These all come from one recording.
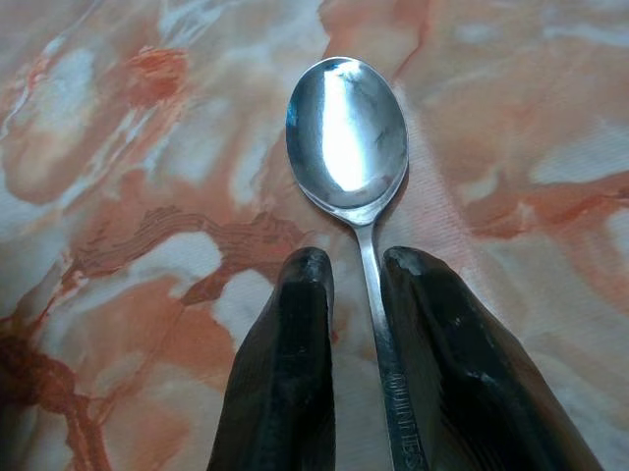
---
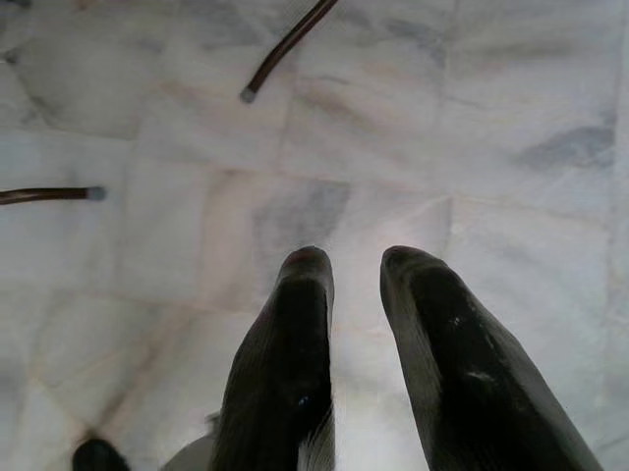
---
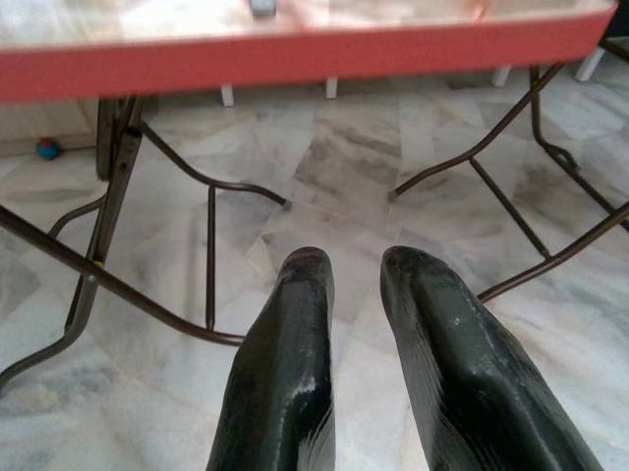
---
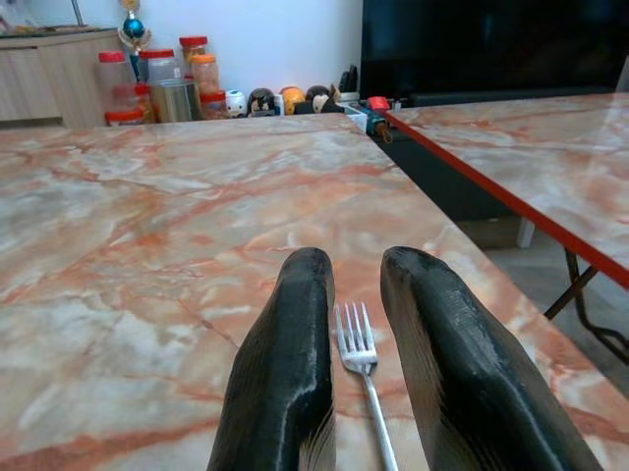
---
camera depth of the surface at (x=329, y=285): 0.085 meters
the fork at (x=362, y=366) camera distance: 0.258 meters
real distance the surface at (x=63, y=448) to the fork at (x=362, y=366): 0.177 meters
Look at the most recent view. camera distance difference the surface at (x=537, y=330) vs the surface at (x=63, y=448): 0.065 meters
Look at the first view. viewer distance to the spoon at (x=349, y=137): 0.134 meters
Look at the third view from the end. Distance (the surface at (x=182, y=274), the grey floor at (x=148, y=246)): 0.096 meters
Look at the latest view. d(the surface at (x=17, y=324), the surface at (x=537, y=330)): 0.393 meters
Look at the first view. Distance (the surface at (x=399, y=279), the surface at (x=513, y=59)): 0.110 meters
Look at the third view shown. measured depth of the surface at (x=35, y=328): 0.927 meters
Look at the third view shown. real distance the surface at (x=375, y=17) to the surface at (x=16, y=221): 0.541 meters
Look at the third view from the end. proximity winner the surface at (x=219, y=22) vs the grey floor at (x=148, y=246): The grey floor at (x=148, y=246)
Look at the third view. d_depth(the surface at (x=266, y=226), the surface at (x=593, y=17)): 0.991 meters
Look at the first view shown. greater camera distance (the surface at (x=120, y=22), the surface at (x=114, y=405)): The surface at (x=120, y=22)
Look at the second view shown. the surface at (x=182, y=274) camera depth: 0.731 meters
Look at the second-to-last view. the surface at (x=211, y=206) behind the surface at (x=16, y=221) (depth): 0.493 meters
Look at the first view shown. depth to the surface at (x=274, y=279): 0.130 meters
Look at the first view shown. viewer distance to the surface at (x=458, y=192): 0.125 meters
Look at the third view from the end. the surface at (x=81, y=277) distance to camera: 0.770 meters
